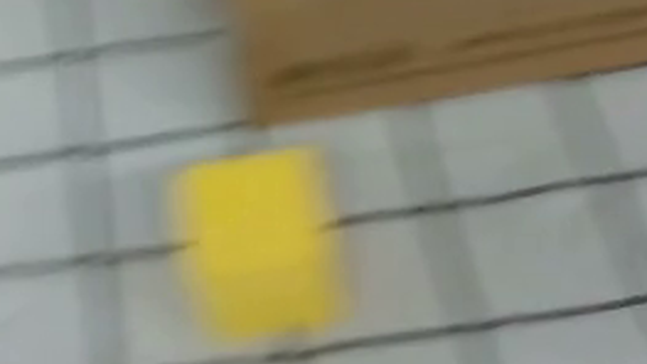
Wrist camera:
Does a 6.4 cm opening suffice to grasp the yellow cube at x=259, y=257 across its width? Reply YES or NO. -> YES
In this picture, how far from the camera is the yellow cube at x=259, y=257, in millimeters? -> 380 mm or so.
